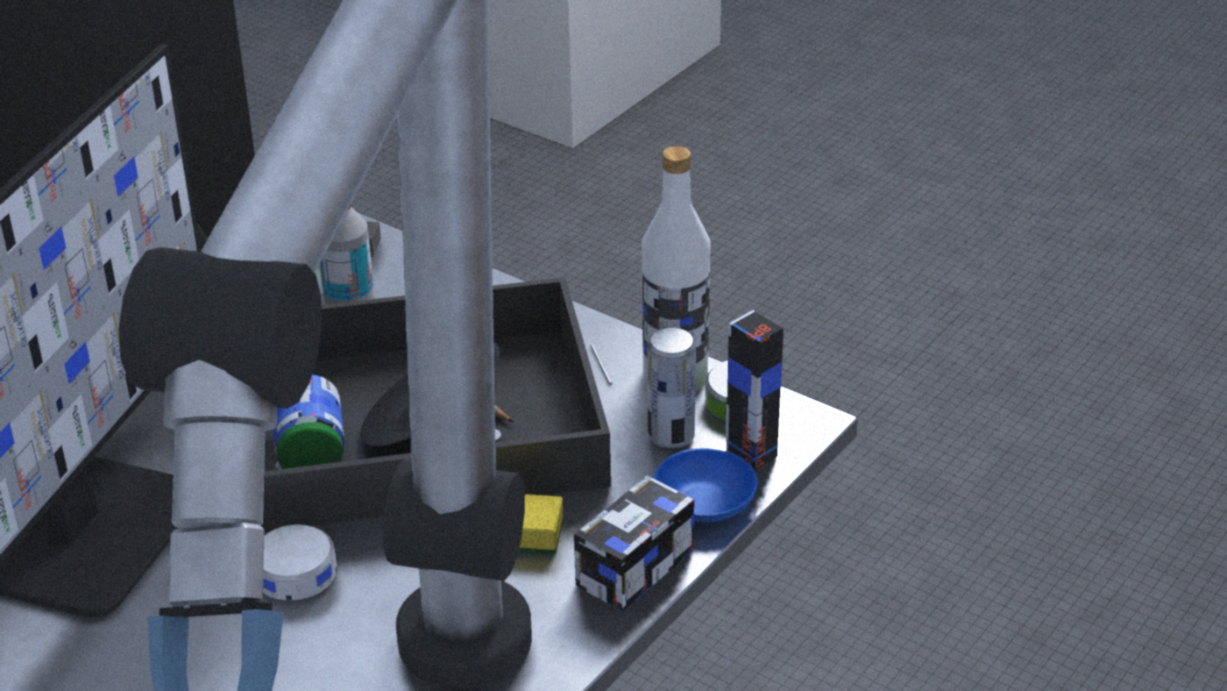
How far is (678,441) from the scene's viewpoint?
2.225m

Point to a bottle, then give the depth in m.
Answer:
[348, 263], 2.419 m

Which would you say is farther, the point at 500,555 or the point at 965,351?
the point at 965,351

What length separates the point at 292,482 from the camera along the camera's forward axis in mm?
2102

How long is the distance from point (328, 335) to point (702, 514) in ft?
1.747

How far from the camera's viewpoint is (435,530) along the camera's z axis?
185.1 cm

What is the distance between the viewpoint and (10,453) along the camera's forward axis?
1.947 metres

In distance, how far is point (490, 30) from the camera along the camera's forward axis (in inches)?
154.92

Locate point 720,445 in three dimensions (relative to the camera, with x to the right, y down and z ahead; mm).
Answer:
(120, 112, 2239)

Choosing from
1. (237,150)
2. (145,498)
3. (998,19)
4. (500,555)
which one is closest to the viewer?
(500,555)

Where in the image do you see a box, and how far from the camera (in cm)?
(754, 388), 213.9 cm

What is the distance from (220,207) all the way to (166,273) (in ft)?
4.444

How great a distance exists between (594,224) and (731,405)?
1.596m

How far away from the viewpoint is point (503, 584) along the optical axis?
2012 mm

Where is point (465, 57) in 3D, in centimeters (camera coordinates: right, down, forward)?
(-12.1, -23.5, 164.0)

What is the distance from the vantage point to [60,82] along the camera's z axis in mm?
2401

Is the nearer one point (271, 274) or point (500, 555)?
point (271, 274)

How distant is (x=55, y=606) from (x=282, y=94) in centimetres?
226.6

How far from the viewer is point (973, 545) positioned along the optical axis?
9.892ft
